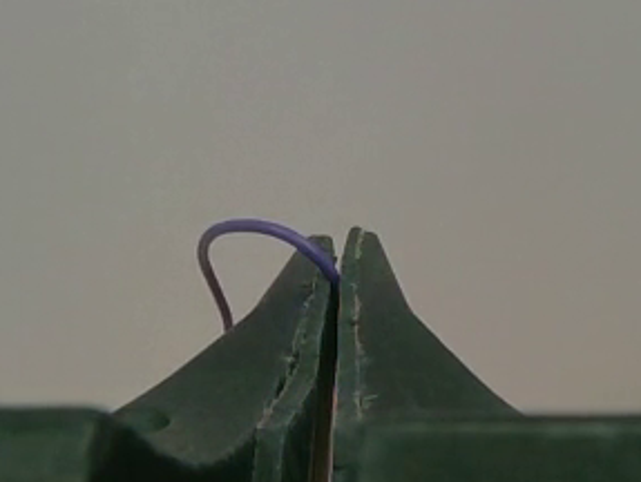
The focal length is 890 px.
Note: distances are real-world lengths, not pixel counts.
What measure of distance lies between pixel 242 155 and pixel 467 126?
9.4cm

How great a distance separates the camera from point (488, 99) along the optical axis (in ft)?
1.179

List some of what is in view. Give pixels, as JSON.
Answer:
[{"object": "purple wire", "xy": [298, 242]}]

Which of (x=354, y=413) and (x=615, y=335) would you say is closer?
(x=354, y=413)

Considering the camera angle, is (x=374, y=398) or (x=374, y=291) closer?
(x=374, y=398)

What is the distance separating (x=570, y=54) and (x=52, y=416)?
34.9 centimetres

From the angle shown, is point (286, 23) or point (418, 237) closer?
point (286, 23)

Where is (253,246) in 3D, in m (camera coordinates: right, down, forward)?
(-0.028, 0.002, 0.379)

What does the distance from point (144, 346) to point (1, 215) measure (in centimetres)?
8.4

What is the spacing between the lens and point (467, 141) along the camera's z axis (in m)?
0.367

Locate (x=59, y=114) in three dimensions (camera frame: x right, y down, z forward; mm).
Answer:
(-99, -48, 338)

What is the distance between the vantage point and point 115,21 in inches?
12.69

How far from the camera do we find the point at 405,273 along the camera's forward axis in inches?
15.57

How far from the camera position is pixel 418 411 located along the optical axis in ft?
0.261

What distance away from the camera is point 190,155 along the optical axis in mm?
354

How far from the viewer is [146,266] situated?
0.375 metres

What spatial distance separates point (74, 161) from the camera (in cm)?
34.9

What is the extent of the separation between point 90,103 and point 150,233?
2.37 inches
